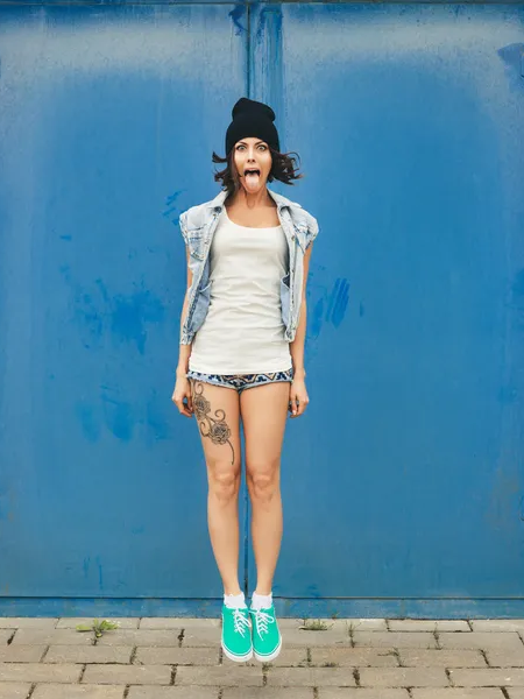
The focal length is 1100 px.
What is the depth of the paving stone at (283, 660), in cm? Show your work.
Opposite edges: (246, 663), (306, 663)
Physical span ≈ 22.8 cm
Span in pixels = 306 - 246 = 60 px
Distance = focal length * physical span / span in pixels = 1100 * 22.8 / 60 = 418.0 cm
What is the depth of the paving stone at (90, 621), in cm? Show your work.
Opposite edges: (56, 623), (140, 623)
Physical span ≈ 35.1 cm
Span in pixels = 140 - 56 = 84 px
Distance = focal length * physical span / span in pixels = 1100 * 35.1 / 84 = 459.6 cm
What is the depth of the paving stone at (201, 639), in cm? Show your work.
Opposite edges: (183, 636), (220, 638)
Physical span ≈ 14.8 cm
Span in pixels = sqrt((220 - 183)^2 + (638 - 636)^2) = 37 px
Distance = focal length * physical span / span in pixels = 1100 * 14.8 / 37 = 440.0 cm
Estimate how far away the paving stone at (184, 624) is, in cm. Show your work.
Opposite edges: (139, 623), (220, 623)
Physical span ≈ 33.8 cm
Span in pixels = 220 - 139 = 81 px
Distance = focal length * physical span / span in pixels = 1100 * 33.8 / 81 = 459.0 cm
